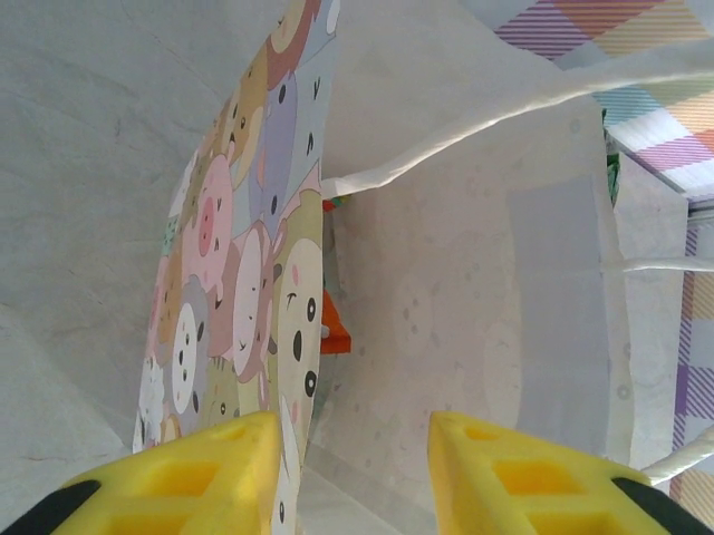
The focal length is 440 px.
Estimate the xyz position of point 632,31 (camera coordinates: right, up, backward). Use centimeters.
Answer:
(31.5, 26.6, -48.6)

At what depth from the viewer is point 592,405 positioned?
177 millimetres

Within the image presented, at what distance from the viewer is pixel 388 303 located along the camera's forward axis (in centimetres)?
29.6

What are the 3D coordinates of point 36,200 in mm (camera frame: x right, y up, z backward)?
(-211, 46, -291)

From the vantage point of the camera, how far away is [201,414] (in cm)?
17.9

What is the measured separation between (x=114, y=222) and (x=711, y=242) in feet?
3.226

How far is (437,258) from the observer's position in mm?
254

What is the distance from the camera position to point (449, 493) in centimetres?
7.6

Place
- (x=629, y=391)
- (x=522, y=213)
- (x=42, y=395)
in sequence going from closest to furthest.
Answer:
(x=629, y=391) < (x=522, y=213) < (x=42, y=395)

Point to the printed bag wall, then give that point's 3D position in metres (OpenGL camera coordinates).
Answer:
(245, 256), at (-0.037, 0.004, -0.155)

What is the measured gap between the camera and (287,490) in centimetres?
10.0

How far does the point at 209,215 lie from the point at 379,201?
128 millimetres

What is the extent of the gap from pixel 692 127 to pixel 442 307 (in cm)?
61.1

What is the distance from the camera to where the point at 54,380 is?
0.291 metres

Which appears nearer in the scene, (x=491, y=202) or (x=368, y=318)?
(x=491, y=202)

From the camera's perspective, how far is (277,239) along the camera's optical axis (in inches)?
5.16

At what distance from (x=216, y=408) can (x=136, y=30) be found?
0.305 meters

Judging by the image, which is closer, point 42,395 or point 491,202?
point 491,202
